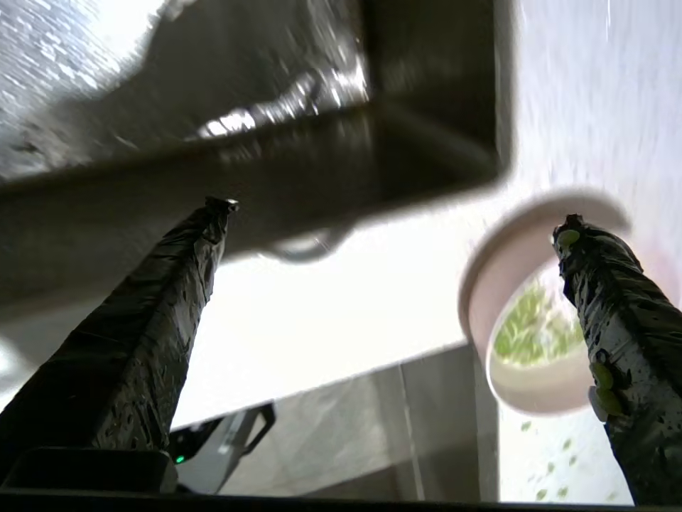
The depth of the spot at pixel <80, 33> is 37.1 centimetres.
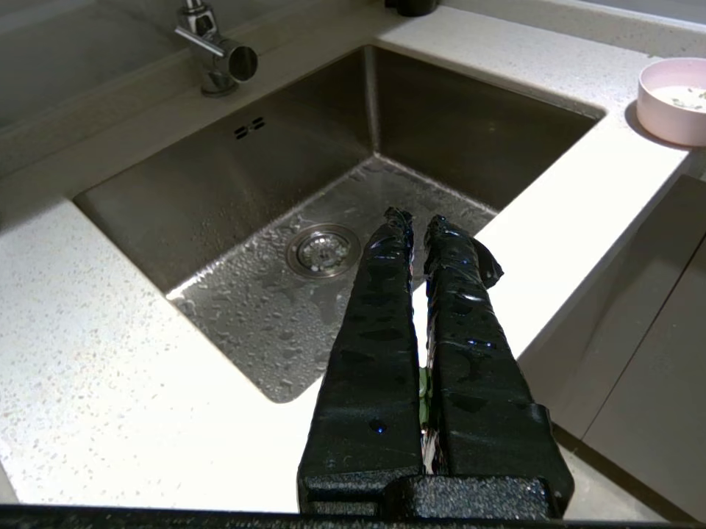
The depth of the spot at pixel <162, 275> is 67.6 centimetres.
